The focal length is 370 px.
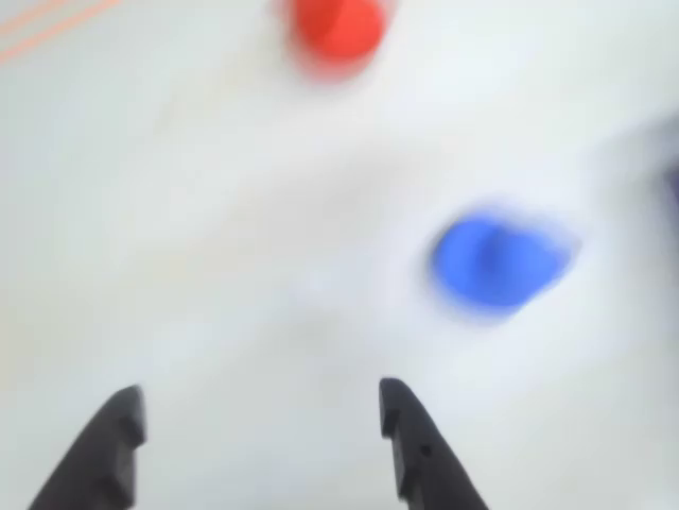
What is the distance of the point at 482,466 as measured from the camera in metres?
0.19

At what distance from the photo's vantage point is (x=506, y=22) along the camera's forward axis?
0.26 meters

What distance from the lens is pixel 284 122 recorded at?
0.27 metres

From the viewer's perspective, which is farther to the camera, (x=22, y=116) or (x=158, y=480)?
(x=22, y=116)

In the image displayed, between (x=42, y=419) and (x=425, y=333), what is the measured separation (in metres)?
0.24

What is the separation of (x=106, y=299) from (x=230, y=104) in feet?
0.55

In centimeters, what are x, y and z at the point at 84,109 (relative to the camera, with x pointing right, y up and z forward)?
(-18.1, 13.6, 29.7)

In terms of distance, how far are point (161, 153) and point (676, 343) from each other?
33.9 cm

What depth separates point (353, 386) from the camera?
8.13 inches

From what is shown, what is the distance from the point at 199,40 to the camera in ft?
1.00

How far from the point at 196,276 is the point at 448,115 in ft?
0.66

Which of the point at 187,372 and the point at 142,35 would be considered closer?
the point at 187,372

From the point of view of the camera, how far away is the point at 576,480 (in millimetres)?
178

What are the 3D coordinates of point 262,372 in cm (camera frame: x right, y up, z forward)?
(-2.8, -5.5, 21.5)

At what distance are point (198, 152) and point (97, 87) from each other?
0.399 feet

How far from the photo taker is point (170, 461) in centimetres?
20.7

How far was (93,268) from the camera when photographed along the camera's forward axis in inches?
9.85

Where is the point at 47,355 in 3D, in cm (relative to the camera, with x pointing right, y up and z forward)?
(-16.8, -4.9, 23.7)

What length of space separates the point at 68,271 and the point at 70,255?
0.46 inches

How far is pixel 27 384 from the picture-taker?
233 mm
